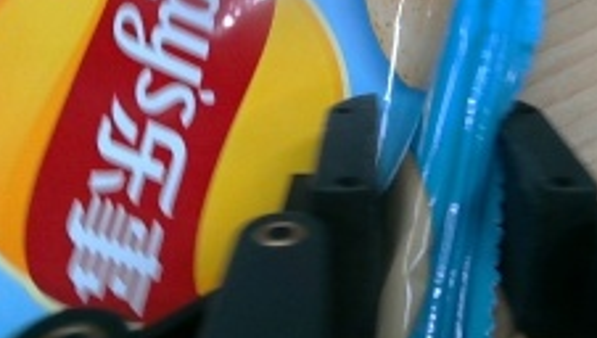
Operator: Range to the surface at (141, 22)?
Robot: 10.4 centimetres
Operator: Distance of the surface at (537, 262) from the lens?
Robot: 7.2 centimetres
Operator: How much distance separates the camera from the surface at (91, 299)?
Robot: 9.7 centimetres
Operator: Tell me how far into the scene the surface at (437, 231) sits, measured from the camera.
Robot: 8.1 centimetres
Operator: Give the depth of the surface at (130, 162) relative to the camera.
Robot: 10.1 centimetres
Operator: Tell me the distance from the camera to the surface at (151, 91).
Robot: 10.2 centimetres
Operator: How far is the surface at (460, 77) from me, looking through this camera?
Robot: 8.4 centimetres
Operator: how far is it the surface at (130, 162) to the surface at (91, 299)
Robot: 2.2 centimetres
